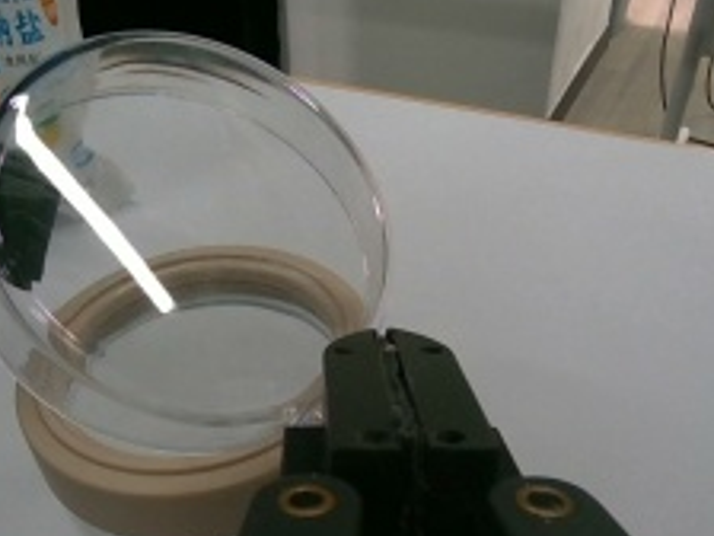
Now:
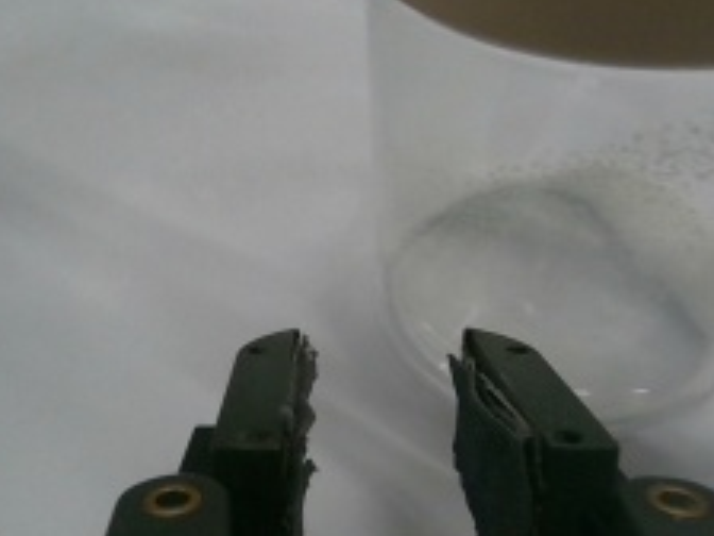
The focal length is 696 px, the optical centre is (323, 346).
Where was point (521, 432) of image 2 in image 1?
on the gripper
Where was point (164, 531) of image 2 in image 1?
on the gripper
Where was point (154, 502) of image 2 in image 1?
on the gripper
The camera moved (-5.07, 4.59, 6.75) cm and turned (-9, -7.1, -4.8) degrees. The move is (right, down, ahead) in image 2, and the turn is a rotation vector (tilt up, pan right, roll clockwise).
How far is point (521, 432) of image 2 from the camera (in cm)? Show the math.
Same point in image 1: it moves with the camera, so can't triangulate
Estimated depth ≈ 7.7 cm
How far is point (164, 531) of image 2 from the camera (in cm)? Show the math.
Same point in image 1: it moves with the camera, so can't triangulate
Estimated depth ≈ 6.5 cm
